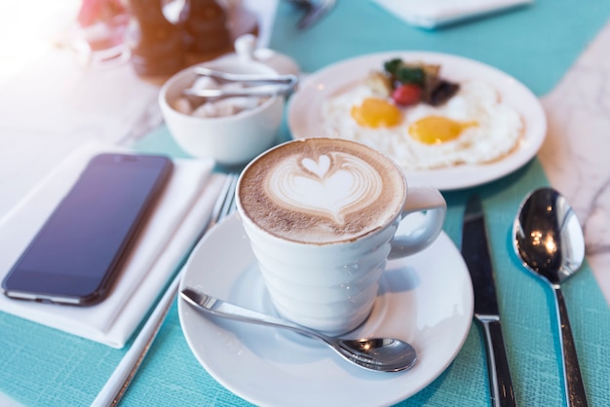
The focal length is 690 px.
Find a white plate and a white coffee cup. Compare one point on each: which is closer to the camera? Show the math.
White plate: pixel (452, 72), depth ≈ 67.2 cm
White coffee cup: pixel (331, 226), depth ≈ 40.1 cm
Comparison: 40.1 < 67.2
Closer: white coffee cup
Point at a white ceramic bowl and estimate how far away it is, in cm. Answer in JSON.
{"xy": [222, 129], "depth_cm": 54.3}
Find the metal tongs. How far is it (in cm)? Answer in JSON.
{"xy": [248, 82], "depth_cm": 58.9}
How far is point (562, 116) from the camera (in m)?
0.623
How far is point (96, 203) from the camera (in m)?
0.512
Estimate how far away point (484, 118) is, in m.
0.611
